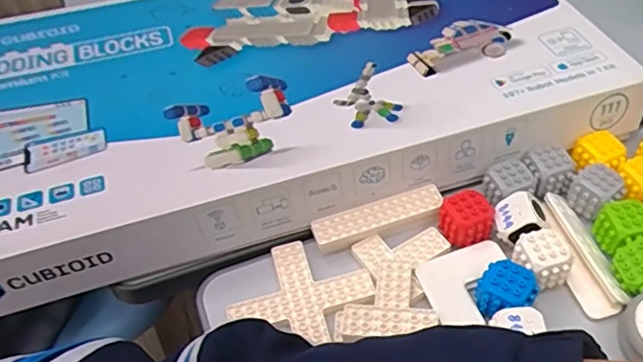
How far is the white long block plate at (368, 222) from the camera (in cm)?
42.7
